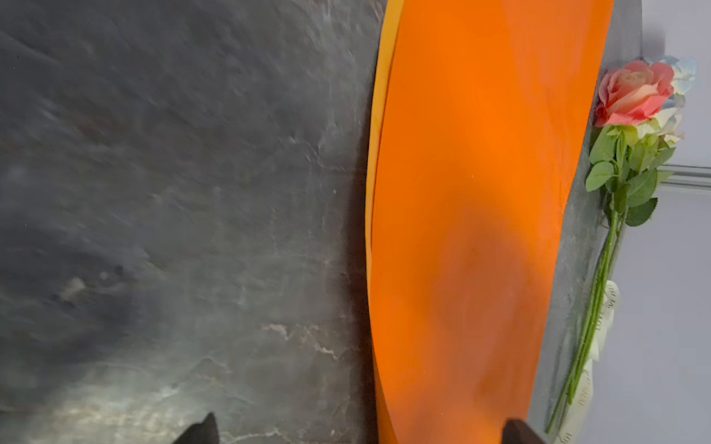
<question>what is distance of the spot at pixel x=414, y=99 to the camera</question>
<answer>The spot at pixel x=414, y=99 sits about 0.18 m away.</answer>
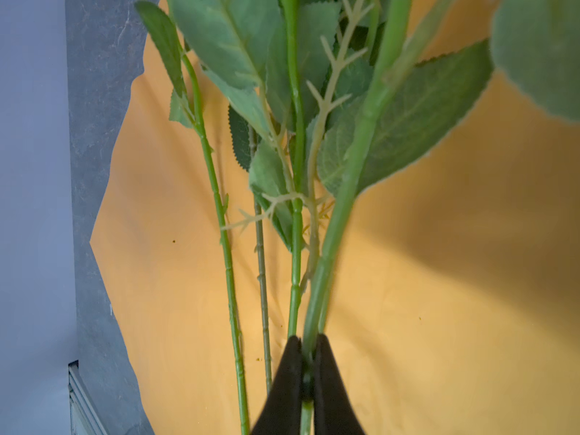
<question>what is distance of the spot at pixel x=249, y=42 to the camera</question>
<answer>The spot at pixel x=249, y=42 sits about 0.09 m away.</answer>
